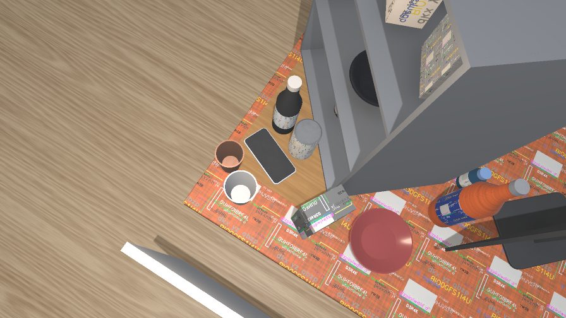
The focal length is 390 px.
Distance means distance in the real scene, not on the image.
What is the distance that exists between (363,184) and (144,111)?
110.6 centimetres

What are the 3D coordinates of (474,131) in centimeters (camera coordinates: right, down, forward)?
(28.8, -4.1, 59.1)

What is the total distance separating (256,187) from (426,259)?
0.458 metres

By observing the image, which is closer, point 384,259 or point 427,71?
point 427,71

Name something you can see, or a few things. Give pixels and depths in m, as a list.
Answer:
- cup (240, 187): 0.969 m
- phone (270, 156): 0.994 m
- bottle (287, 106): 0.877 m

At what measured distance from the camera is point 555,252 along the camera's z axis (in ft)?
3.274

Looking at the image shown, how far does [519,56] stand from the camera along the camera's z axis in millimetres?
383

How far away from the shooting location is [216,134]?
64.64 inches

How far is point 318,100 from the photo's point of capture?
1.053 meters

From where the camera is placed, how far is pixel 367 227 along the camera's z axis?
0.972m

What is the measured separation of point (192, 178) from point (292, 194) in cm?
71.1

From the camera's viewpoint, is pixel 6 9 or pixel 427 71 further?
pixel 6 9

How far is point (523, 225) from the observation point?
101.0 cm

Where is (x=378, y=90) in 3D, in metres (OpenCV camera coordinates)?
(0.146, -0.104, 0.598)

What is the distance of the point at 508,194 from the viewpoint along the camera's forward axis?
74.1cm

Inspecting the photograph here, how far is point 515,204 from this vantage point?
3.363 ft

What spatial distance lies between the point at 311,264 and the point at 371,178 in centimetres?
26.8
